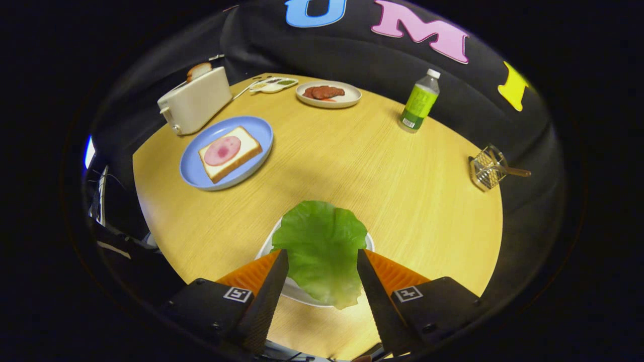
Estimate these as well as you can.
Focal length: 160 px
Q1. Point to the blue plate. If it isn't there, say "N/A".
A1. (201, 173)

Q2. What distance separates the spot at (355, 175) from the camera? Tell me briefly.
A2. Estimated at 28.4 cm.

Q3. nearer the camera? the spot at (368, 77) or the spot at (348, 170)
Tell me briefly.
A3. The spot at (348, 170) is the nearer one.

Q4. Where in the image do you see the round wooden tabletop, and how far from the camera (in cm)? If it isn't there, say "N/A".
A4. (352, 166), 29.6 cm

